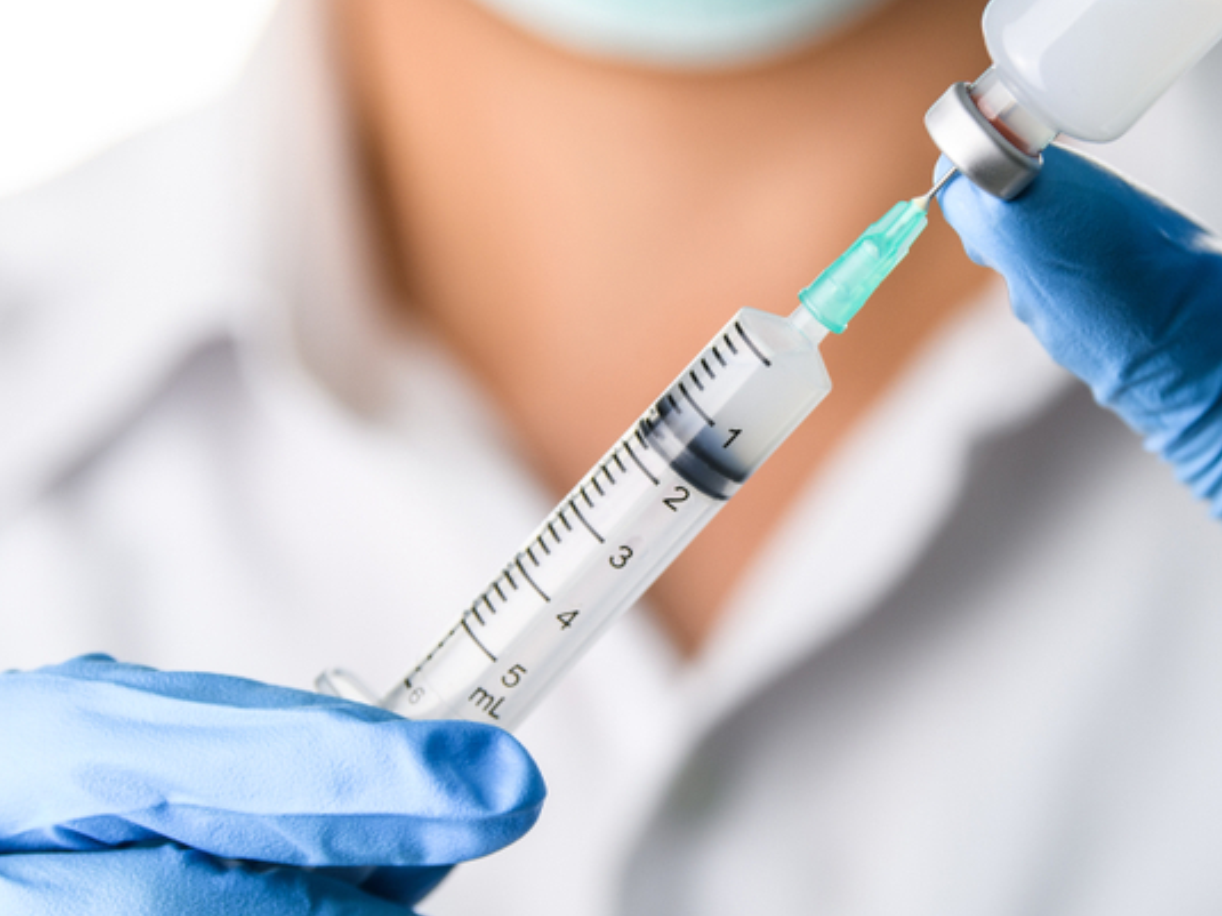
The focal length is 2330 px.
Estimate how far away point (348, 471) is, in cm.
39.8
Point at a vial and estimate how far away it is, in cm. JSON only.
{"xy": [1097, 21], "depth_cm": 25.2}
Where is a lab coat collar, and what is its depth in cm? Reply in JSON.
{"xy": [352, 362], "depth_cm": 41.6}
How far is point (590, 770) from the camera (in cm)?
38.1
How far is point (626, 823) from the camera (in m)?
0.368
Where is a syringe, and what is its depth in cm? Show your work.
Pixel: (642, 496)
Opposite edges: (428, 716), (939, 181)
Span in the image = sqrt((939 - 428)**2 + (716 - 181)**2) = 740 px
Actual span ~ 9.0 cm
Depth = focal length * actual span / span in the image = 2330 * 9.0 / 740 = 28.3 cm
